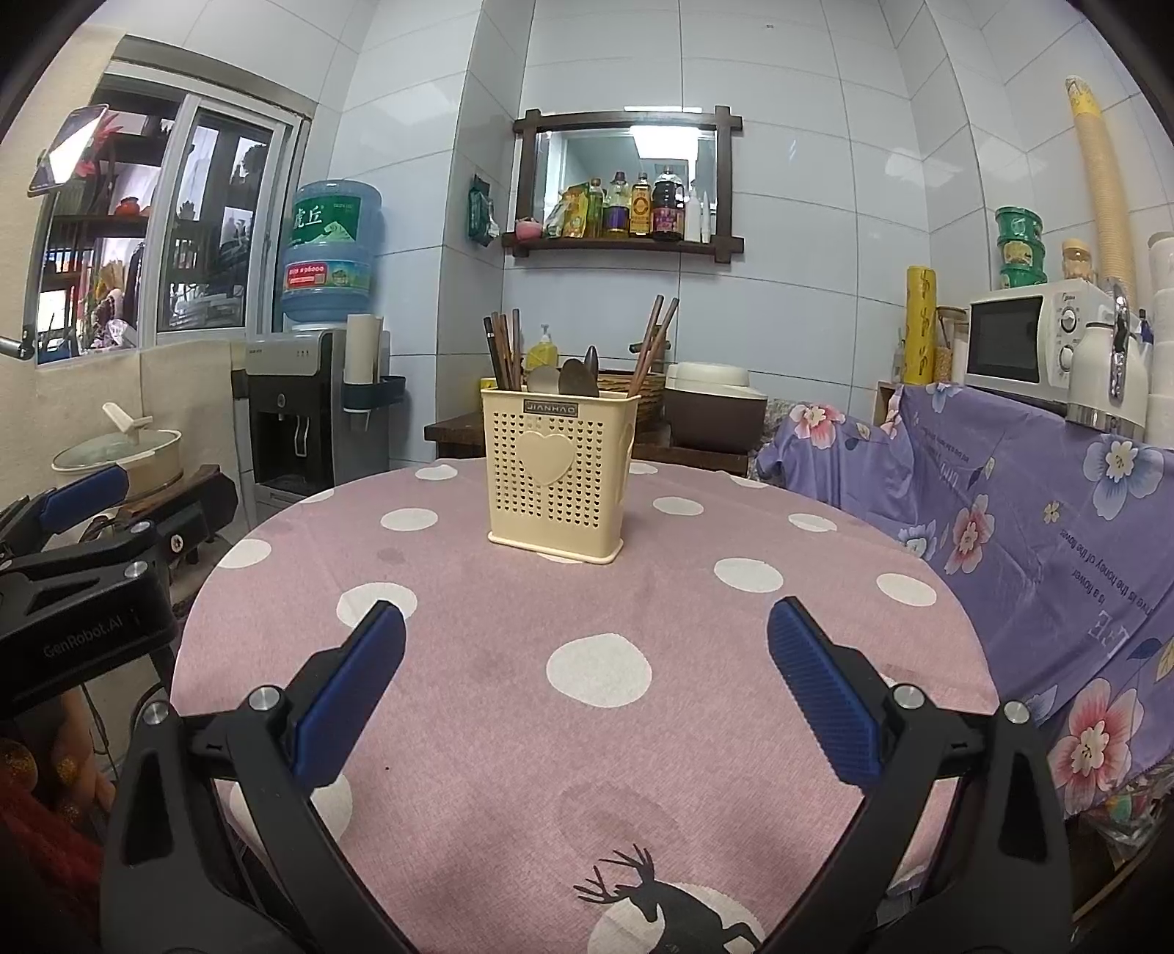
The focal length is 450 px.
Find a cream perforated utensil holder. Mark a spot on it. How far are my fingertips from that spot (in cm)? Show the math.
Where the fingertips would meet: at (589, 598), depth: about 12.9 cm
Cream perforated utensil holder: at (556, 455), depth: about 41.0 cm
Ahead = object depth - fingertip depth = 41.0 - 12.9 = 28.1 cm
Right of the fingertips: about -2.8 cm
Down from the fingertips: about -5.4 cm
Distance = sqrt(ahead^2 + right^2 + down^2) = sqrt(28.1^2 + (-2.8)^2 + (-5.4)^2) = 28.8 cm
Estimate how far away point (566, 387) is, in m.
0.426
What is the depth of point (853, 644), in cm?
28.8
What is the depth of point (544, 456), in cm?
41.4
